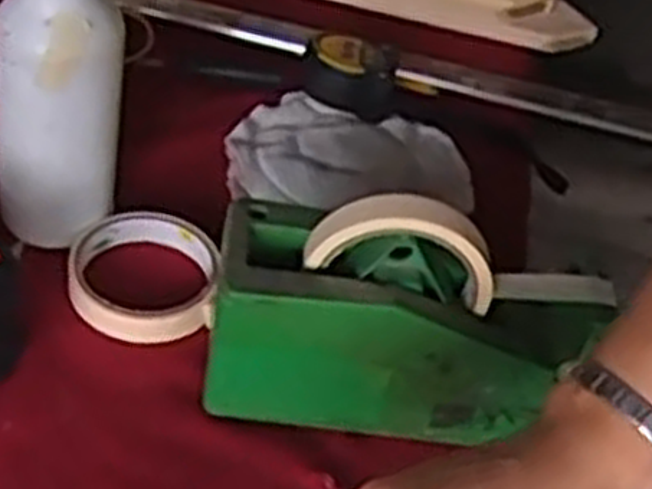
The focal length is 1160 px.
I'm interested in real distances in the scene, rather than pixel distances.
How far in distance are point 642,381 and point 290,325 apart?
0.627 feet

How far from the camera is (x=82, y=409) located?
0.593m

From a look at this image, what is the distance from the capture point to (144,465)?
1.895 feet

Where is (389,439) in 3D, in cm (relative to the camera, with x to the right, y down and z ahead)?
(3.3, 10.3, 61.2)

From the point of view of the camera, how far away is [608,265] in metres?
2.051

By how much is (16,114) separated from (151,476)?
0.204m

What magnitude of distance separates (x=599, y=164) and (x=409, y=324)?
60.91 inches

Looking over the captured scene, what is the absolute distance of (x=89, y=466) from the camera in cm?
57.0

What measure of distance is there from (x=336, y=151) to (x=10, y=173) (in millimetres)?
225

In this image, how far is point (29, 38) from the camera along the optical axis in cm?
57.8

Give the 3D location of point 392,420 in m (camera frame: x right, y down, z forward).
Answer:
(0.033, 0.091, 0.599)

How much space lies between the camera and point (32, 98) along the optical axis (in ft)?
1.957

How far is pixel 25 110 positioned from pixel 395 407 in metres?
0.248

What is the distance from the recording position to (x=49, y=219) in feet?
2.153

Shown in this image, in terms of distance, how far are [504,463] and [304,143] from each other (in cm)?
40.7

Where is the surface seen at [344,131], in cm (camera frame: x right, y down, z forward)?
(1.2, -7.7, 79.4)

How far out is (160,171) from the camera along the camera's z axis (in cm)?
74.4

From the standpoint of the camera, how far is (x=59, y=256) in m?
0.664
